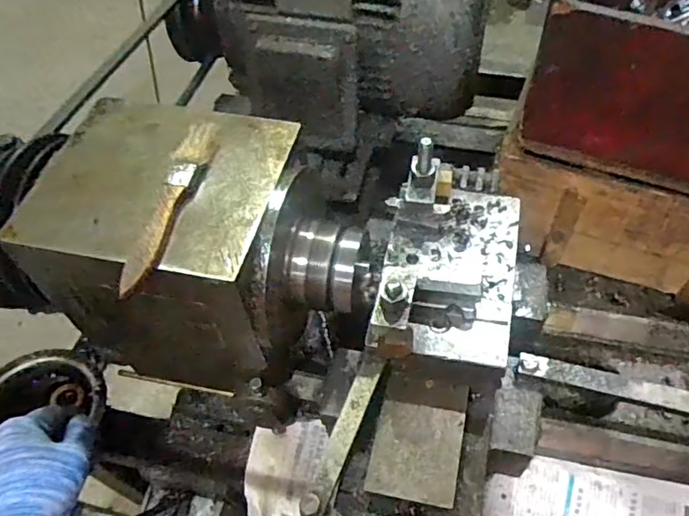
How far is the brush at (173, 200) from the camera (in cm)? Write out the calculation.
Opposite edges: (210, 121), (119, 299)
Real span across the view: about 13.7 cm
Apparent span = sqrt((210 - 119)^2 + (299 - 121)^2) = 200 px
Focal length: about 560 px
Distance = focal length * real span / apparent span = 560 * 13.7 / 200 = 38.4 cm
